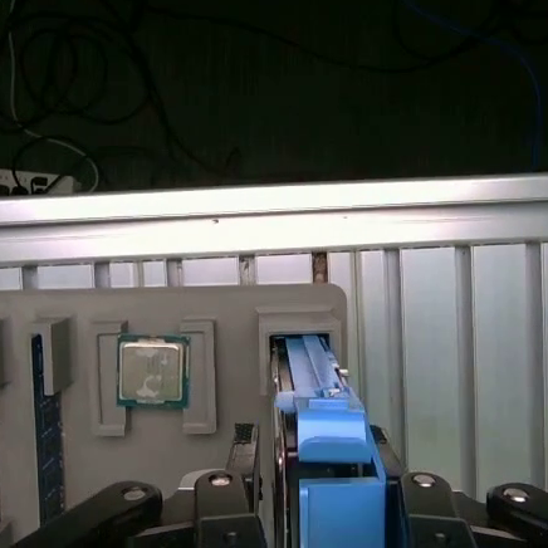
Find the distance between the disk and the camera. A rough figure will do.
0.17 m.
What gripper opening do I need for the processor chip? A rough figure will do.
0.04 m.
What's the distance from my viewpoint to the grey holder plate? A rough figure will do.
0.27 m.
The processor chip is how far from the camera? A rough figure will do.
0.26 m.
